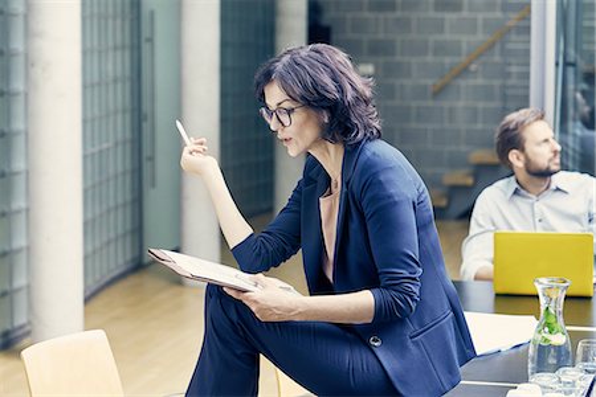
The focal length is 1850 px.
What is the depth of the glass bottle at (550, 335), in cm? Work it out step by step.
Opposite edges: (550, 277), (550, 373)
Physical span ≈ 22.0 cm
Span in pixels = 373 - 277 = 96 px
Distance from the camera = focal length * physical span / span in pixels = 1850 * 22.0 / 96 = 424.0 cm
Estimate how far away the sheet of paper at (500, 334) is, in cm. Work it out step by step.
Opposite edges: (465, 318), (537, 323)
Physical span ≈ 19.6 cm
Span in pixels = sqrt((537 - 465)^2 + (323 - 318)^2) = 72 px
Distance from the camera = focal length * physical span / span in pixels = 1850 * 19.6 / 72 = 503.6 cm
